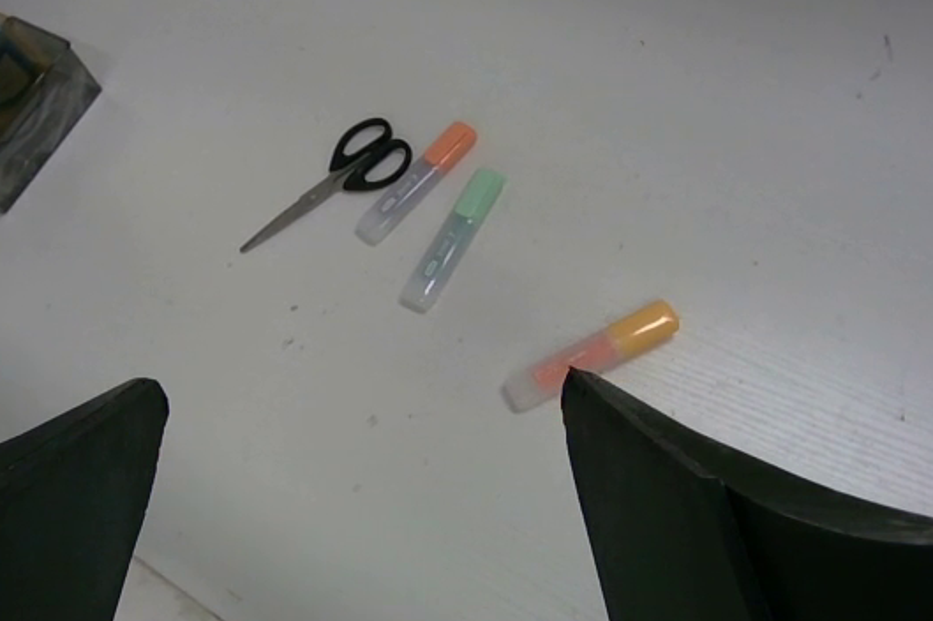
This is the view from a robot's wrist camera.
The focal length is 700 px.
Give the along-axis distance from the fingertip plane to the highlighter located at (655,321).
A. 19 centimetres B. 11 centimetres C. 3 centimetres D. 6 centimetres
A.
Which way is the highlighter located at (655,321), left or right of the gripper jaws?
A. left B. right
B.
